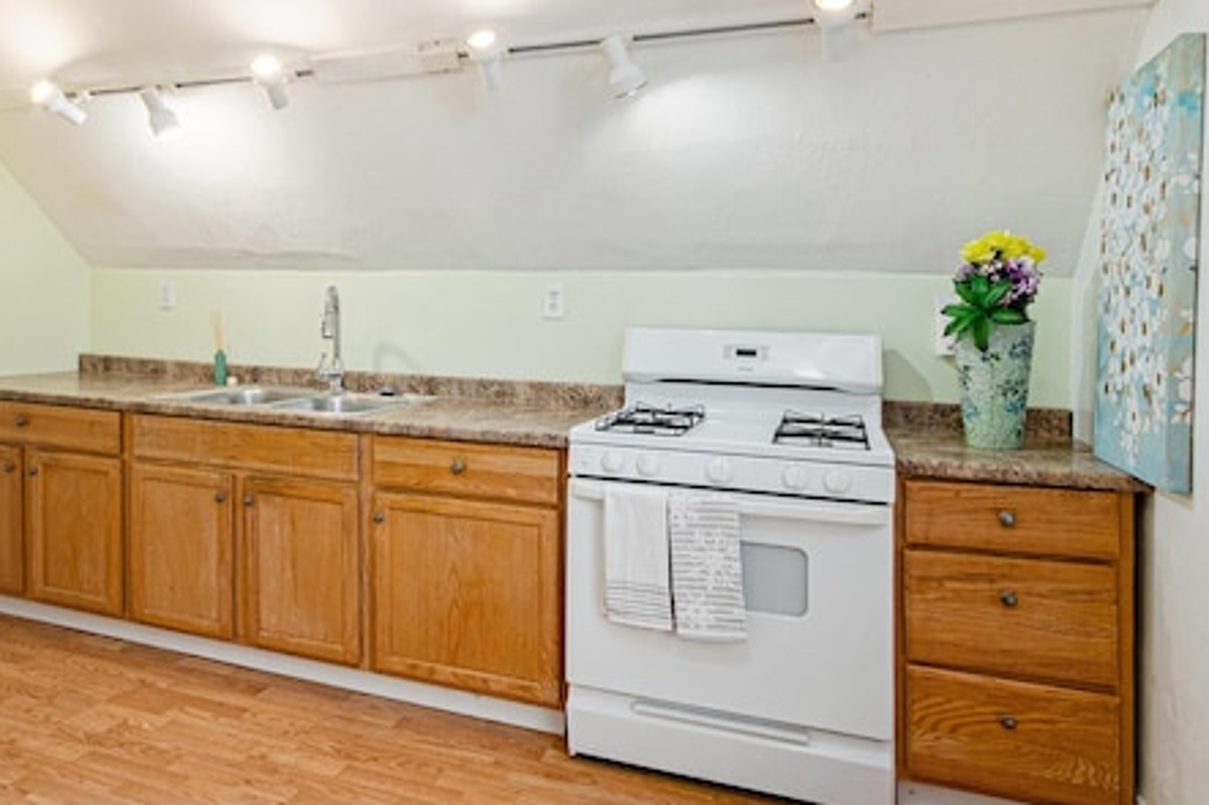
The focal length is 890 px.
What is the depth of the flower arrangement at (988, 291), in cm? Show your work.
Opposite edges: (1014, 234), (977, 349)
True size ≈ 28.8 cm
Apparent size = √((1014 - 977)² + (349 - 234)²) = 121 px
Depth = focal length × true size / apparent size = 890 × 28.8 / 121 = 211.8 cm
